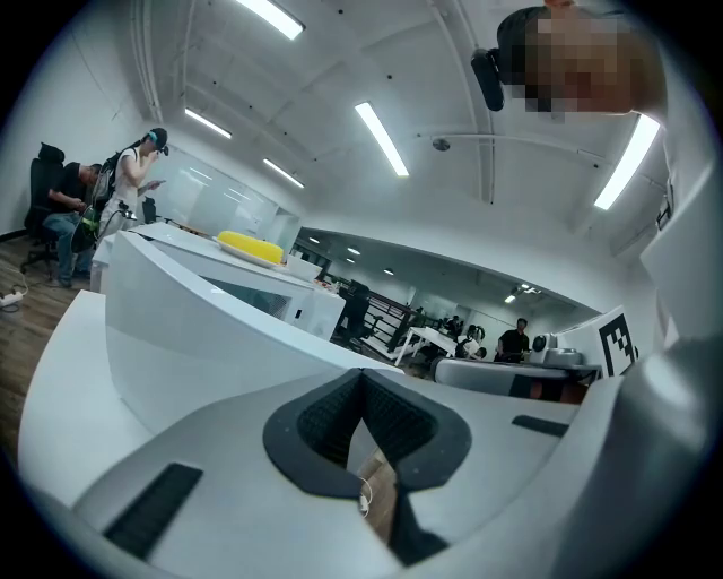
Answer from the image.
Input: Find the depth of the spot at (342, 241).
Output: 549 centimeters
Input: What distance separates the spot at (330, 200) from the camera?
Output: 467 centimeters
Input: Which one is deeper in the image, the spot at (273, 200) or the spot at (384, 221)?
Output: The spot at (273, 200)
Input: Judging from the image, how far is the spot at (384, 221) from the spot at (330, 200)?
Output: 207 centimeters
Input: What is the Euclidean distance between the spot at (319, 205) and the spot at (342, 241)?
Output: 138 centimeters
Input: How far away does the spot at (319, 205) sit from the point where this was shot?
Output: 492 centimeters
